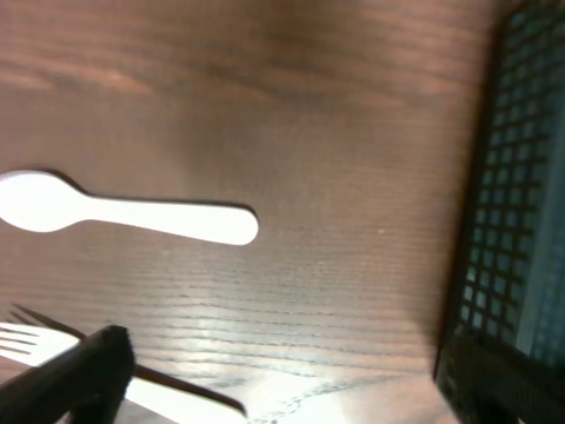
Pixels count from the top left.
If this photo were mirrored left to right, would the white spoon seen at <35, 201> end up on the left half?
Answer:
no
Would a gripper nudging the fork seen at <33, 343> straight to the image's vertical midline push it left or right?
Answer:
right
Suppose two copies of the white spoon seen at <35, 201> slid sideways at the same speed in opposite directions. Which way, left or right, is the one that exits the photo first going?
Answer:
left
Relative to the fork seen at <33, 343>, does the gripper go away from or toward it when sliding slightly left in the camera's view?
Answer:
toward
